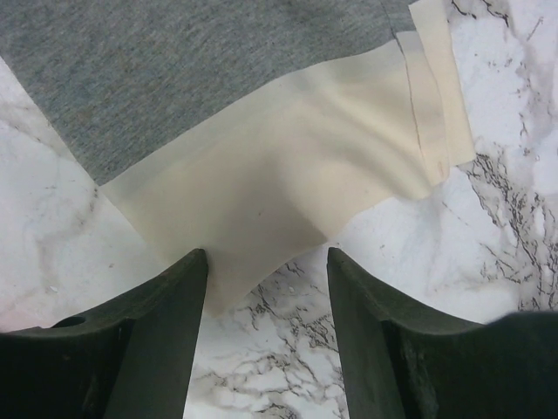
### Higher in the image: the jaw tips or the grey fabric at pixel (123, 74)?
The grey fabric at pixel (123, 74)

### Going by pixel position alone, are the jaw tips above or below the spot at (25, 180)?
Below

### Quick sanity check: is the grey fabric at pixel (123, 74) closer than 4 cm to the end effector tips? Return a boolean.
False

